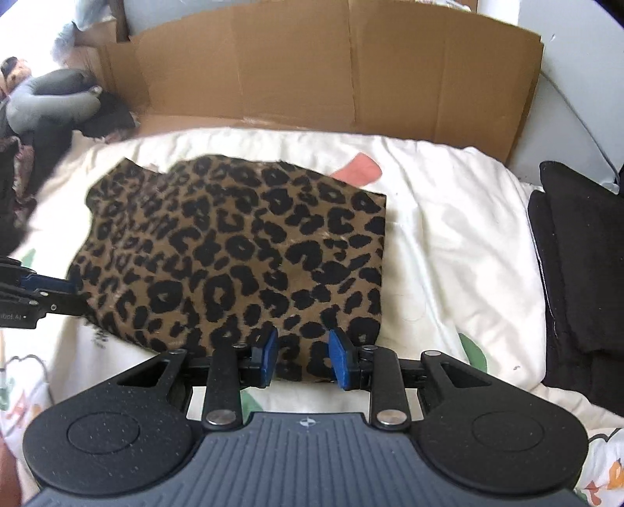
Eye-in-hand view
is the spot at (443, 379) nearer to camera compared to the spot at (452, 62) yes
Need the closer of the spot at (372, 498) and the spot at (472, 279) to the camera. the spot at (372, 498)
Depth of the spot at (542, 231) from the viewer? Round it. 23cm
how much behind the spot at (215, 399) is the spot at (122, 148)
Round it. 35cm
